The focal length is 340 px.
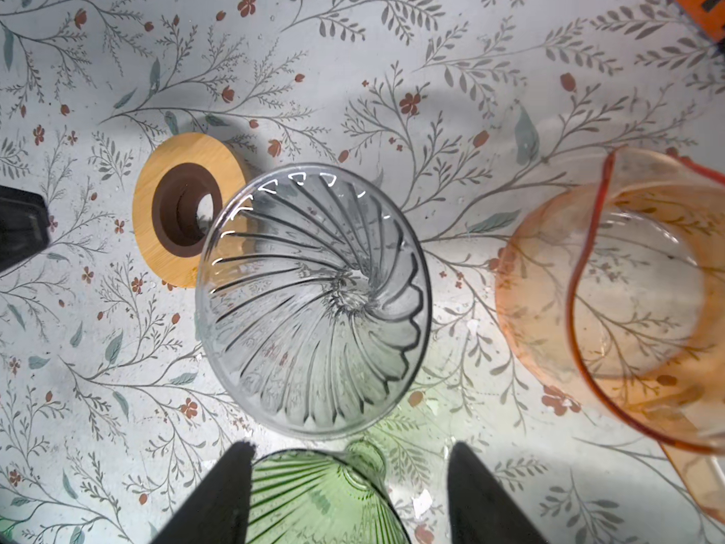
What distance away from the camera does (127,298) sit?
28.2 centimetres

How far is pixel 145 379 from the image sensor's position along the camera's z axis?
11.00 inches

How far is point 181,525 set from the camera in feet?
0.207

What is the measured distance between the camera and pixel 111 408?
291 mm

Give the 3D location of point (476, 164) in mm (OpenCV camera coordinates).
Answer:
(66, -59, 203)

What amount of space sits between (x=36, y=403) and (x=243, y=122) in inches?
12.73

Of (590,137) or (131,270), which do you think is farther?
(131,270)

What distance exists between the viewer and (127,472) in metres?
0.288

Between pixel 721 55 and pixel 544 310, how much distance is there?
0.461 feet

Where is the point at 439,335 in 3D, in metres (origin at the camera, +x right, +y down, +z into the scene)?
(0.046, 0.036, 0.212)

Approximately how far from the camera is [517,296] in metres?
0.199

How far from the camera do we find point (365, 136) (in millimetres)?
221

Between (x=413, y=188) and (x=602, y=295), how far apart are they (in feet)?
0.382

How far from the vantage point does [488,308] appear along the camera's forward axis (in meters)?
0.204

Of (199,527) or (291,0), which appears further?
(291,0)

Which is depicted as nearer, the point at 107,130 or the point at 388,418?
the point at 388,418

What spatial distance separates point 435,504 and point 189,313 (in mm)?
214
